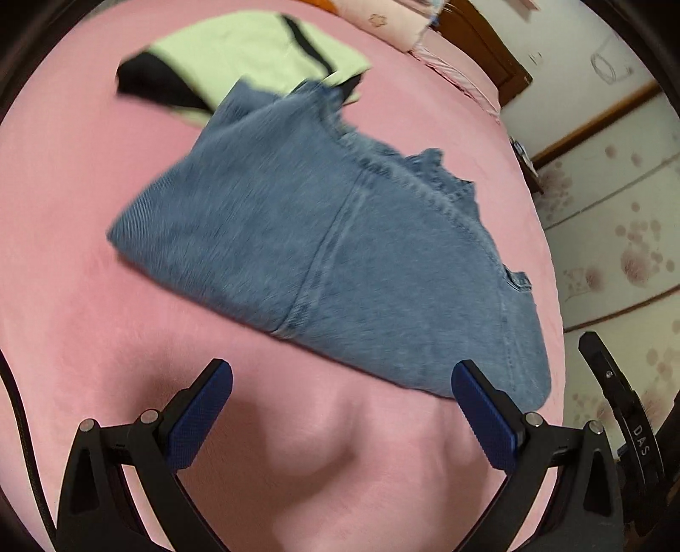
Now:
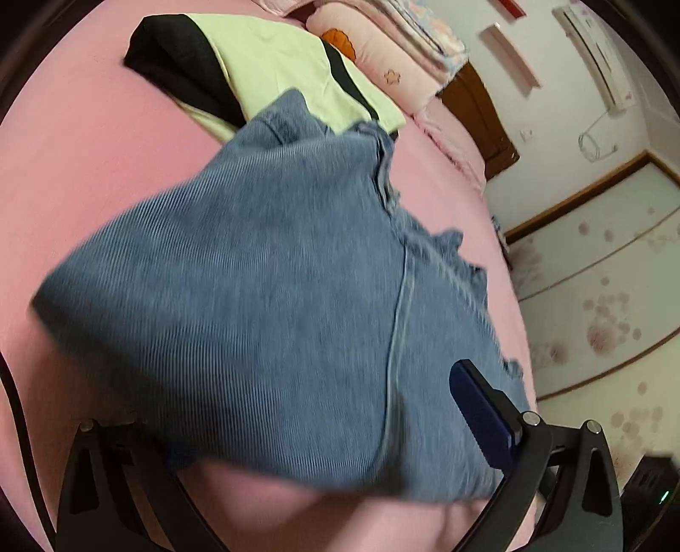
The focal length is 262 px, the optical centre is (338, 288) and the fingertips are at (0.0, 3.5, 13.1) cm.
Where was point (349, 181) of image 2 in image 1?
[294, 130]
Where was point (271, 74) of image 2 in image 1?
[230, 66]
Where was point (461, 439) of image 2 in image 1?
[423, 324]
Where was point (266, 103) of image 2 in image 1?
[226, 93]
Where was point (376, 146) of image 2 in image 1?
[313, 100]
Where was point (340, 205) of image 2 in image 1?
[288, 148]
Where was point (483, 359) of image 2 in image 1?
[464, 261]
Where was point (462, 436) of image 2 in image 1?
[425, 322]
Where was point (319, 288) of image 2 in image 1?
[268, 203]
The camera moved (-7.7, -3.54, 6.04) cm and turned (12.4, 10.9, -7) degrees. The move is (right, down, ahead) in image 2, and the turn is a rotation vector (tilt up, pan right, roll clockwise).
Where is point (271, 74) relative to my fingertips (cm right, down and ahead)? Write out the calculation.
In image 1: (230, 66)
Lens distortion: too large to triangulate
Depth by eye ≈ 16.6 cm
Right of the camera ≈ -5.9 cm
Down from the camera ≈ -18.7 cm
Offset = (right, down, depth) - fingertips = (-5.9, -18.7, 16.6) - (0.0, 3.5, 13.1) = (-5.9, -22.2, 3.5) cm
If I closed now, would that point be between the fingertips? no
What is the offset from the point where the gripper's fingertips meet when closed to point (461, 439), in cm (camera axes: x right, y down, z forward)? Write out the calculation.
In image 1: (423, 324)
Lens distortion: too large to triangulate
Depth by eye ≈ 17.2 cm
Right of the camera ≈ 10.1 cm
Down from the camera ≈ 12.4 cm
Offset = (right, down, depth) - fingertips = (10.1, 12.4, 17.2) - (0.0, 3.5, 13.1) = (10.1, 8.9, 4.1) cm
If I closed now, would that point be between the fingertips? no
